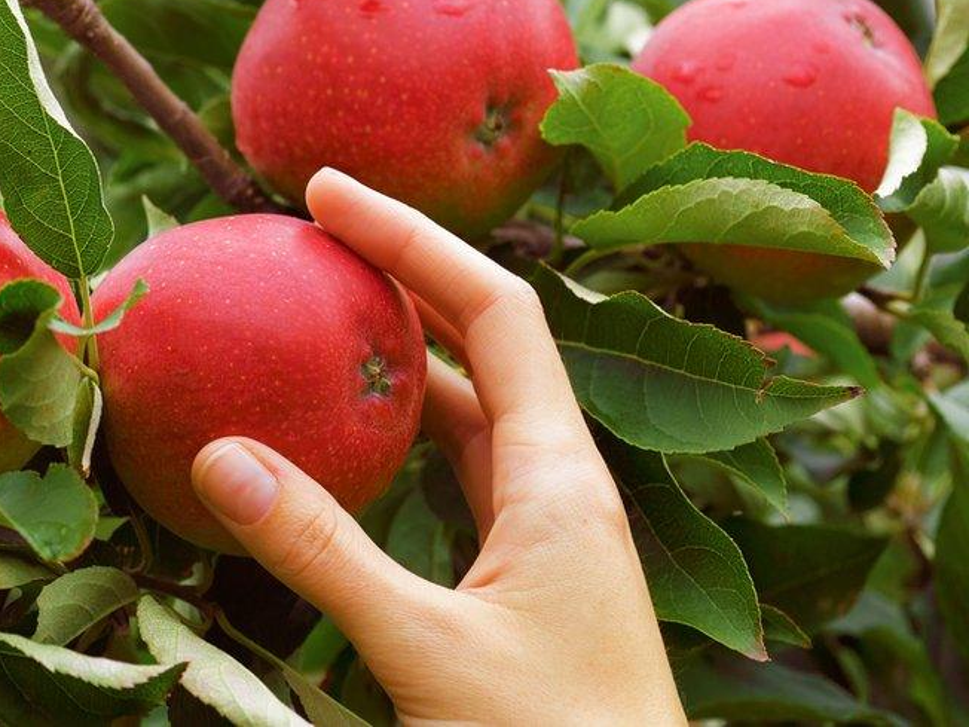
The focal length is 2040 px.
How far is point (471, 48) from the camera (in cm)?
49.7
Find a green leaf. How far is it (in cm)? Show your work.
Location: (669, 373)
Opposite edges: (529, 278), (844, 400)
Apparent span = sqrt((844 - 529)^2 + (400 - 278)^2) = 338 px
Real span ≈ 7.8 cm
Distance from the camera = focal length * real span / apparent span = 2040 * 7.8 / 338 = 47.1 cm
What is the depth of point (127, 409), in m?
0.436
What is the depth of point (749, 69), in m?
0.520
